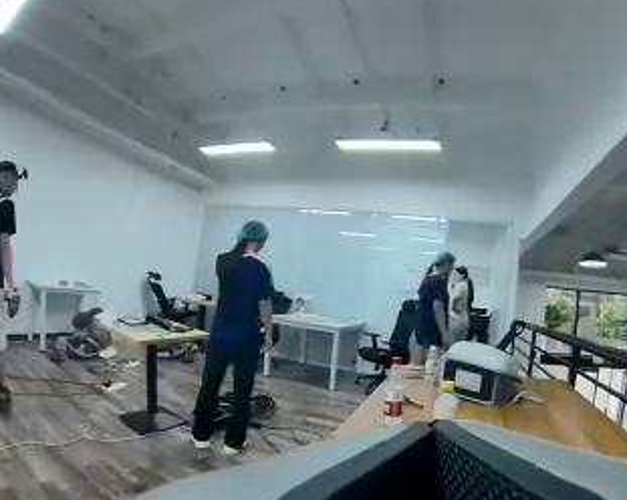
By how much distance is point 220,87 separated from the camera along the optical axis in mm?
4486

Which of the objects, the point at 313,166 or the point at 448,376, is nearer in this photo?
the point at 448,376

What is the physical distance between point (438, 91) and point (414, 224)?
186.0 cm

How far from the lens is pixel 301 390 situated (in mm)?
3389

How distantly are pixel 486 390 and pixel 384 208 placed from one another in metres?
3.662

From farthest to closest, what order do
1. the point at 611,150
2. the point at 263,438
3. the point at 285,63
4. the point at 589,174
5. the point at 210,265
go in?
the point at 210,265 → the point at 285,63 → the point at 263,438 → the point at 589,174 → the point at 611,150

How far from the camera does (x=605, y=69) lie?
3.882 feet

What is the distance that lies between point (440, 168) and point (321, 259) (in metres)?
2.256

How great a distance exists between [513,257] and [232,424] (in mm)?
3775

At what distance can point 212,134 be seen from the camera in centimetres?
547.7

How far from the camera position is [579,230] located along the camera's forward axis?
4662 millimetres

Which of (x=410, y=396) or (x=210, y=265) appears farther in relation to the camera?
(x=210, y=265)

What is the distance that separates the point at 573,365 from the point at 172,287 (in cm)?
584.4

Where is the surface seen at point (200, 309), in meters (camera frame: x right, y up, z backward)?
(-1.780, -0.893, -4.953)

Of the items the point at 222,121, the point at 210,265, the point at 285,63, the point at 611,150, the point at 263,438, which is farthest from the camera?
the point at 210,265

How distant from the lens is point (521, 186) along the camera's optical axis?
11.739ft

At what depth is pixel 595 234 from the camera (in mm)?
4459

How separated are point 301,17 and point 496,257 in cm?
386.0

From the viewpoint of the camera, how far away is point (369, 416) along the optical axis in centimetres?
98.2

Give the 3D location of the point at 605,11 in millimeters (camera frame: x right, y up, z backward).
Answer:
(1711, 1695, -1102)

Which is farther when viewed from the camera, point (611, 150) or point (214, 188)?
point (214, 188)

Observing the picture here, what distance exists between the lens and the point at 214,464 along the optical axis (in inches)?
70.55

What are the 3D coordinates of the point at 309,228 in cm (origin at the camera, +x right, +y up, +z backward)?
(-6.9, 33.0, -494.3)
